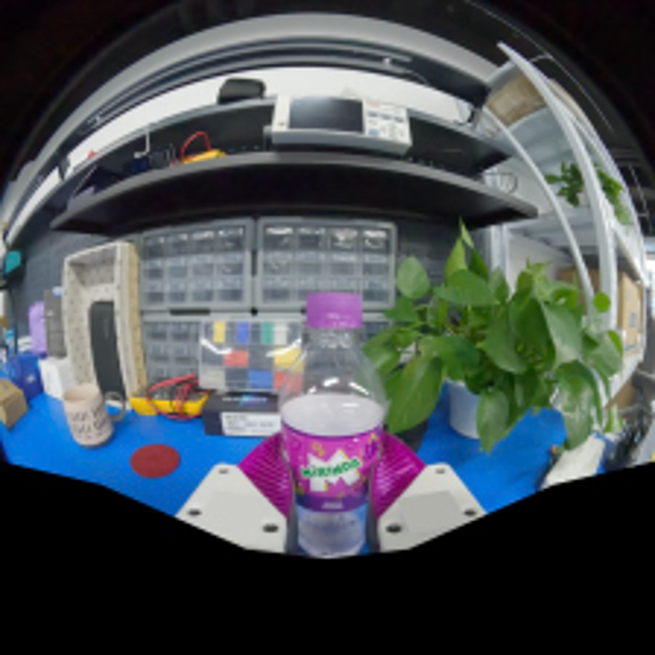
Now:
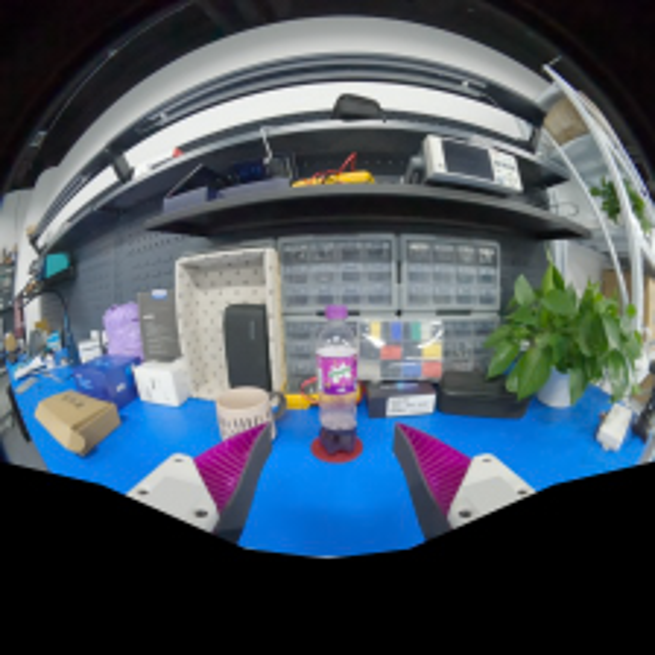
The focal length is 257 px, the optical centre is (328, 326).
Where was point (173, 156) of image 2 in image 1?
[88, 158]
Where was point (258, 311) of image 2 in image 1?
[110, 308]
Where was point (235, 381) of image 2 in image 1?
[100, 380]
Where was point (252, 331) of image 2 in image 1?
[106, 329]
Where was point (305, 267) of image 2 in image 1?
[161, 261]
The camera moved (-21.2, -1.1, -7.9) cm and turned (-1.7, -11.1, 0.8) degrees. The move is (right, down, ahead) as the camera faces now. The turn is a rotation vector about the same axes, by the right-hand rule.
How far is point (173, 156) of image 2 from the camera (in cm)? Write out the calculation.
Same point in image 1: (88, 158)
Lens distortion: too large to triangulate
Depth ≈ 51.7 cm
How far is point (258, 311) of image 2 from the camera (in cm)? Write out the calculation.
Same point in image 1: (110, 308)
Lens distortion: too large to triangulate
Depth ≈ 51.4 cm
